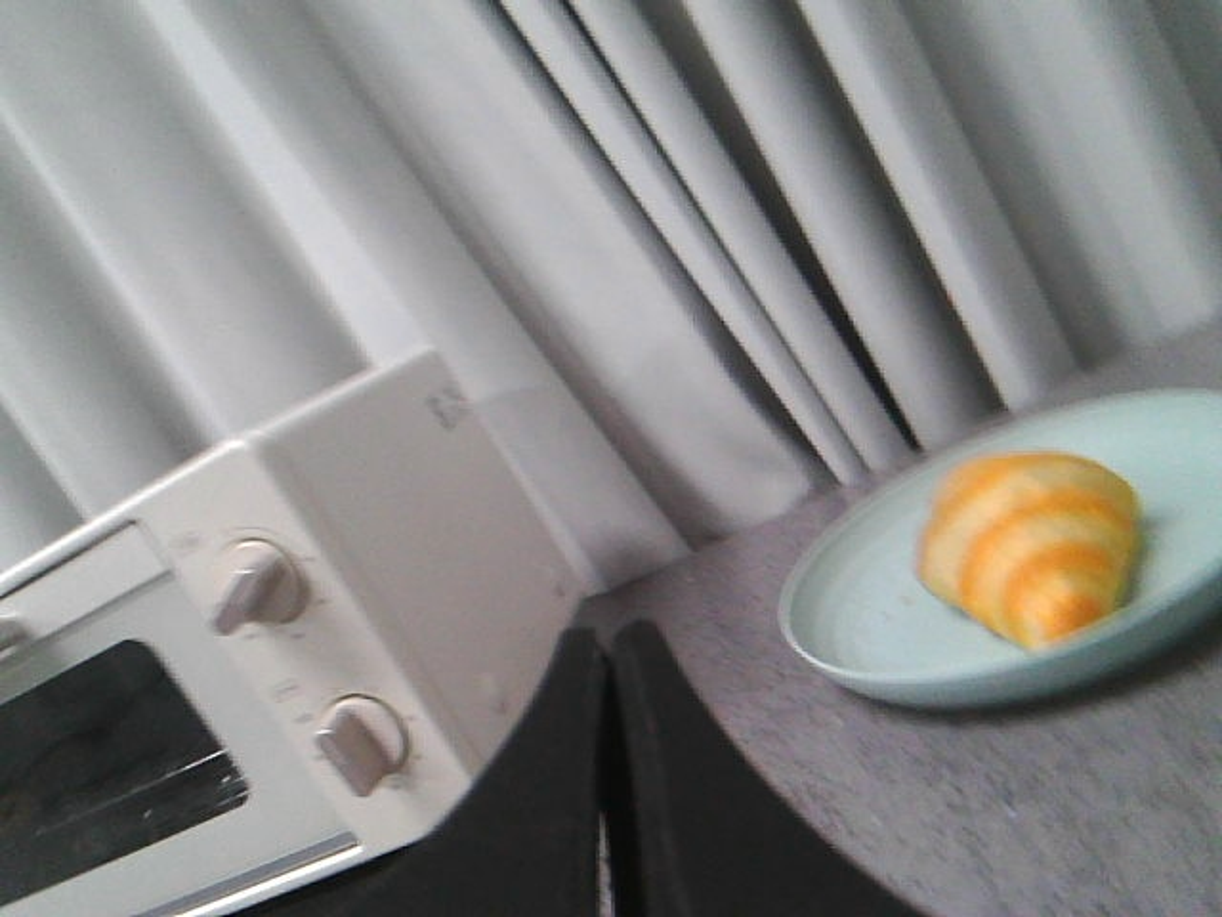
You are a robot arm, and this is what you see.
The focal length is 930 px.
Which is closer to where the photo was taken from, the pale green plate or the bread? bread
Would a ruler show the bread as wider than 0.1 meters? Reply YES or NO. NO
